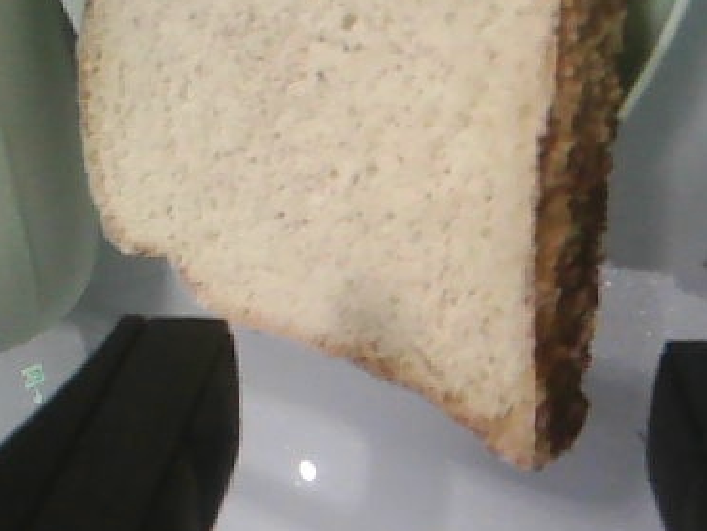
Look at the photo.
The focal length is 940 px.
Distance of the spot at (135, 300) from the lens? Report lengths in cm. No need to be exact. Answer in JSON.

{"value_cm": 32}

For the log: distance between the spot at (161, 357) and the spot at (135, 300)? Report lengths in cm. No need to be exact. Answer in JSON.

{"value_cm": 22}

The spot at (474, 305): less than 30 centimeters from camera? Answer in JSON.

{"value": true}

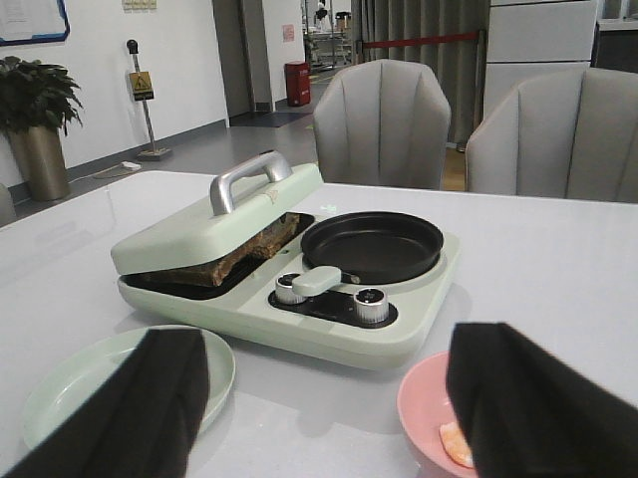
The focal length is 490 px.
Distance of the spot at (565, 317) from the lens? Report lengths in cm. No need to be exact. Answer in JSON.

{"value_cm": 54}

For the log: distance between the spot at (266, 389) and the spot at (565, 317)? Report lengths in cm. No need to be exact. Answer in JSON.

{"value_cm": 33}

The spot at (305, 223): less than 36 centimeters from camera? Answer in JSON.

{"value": false}

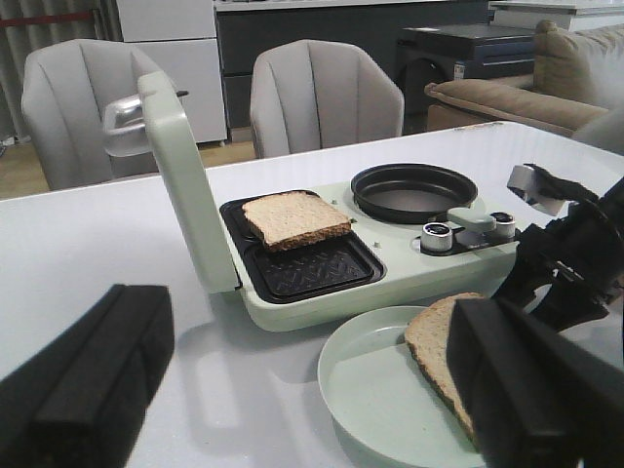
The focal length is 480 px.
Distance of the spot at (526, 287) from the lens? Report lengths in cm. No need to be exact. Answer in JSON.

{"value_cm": 42}

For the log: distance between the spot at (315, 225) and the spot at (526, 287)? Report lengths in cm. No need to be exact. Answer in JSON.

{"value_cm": 23}

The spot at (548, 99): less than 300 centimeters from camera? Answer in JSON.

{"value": true}

